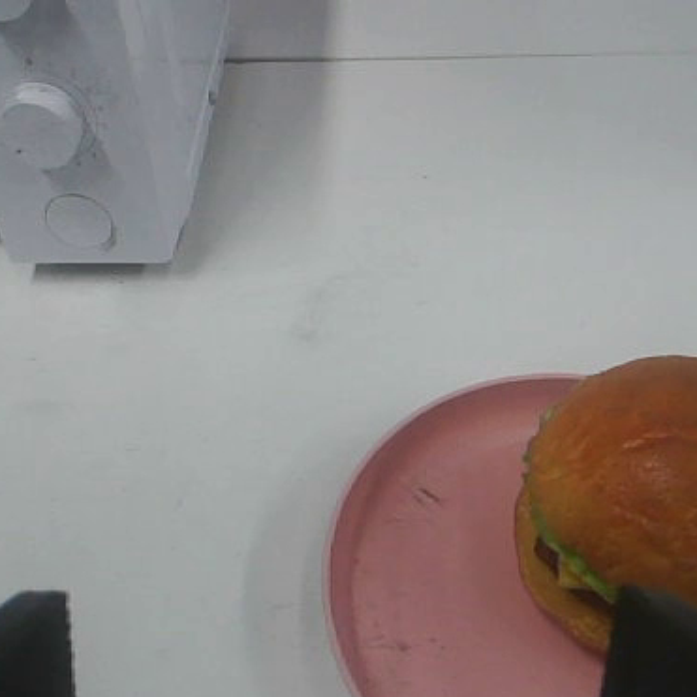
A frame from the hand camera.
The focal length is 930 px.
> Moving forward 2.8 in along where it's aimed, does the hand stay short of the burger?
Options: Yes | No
Yes
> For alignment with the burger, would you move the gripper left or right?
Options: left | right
right
